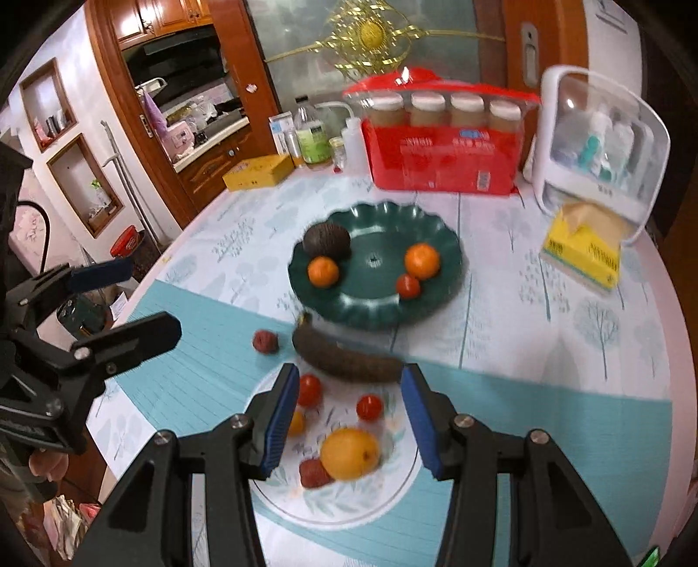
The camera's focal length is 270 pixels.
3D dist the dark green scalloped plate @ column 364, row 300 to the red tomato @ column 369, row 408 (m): 0.142
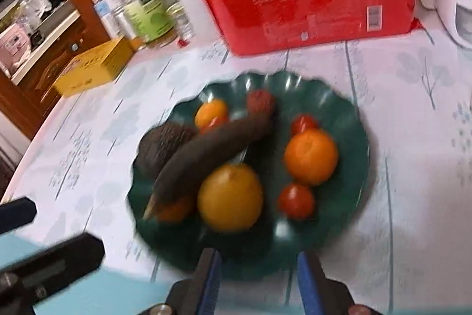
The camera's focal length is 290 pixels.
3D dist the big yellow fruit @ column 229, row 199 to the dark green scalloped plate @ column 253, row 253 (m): 0.048
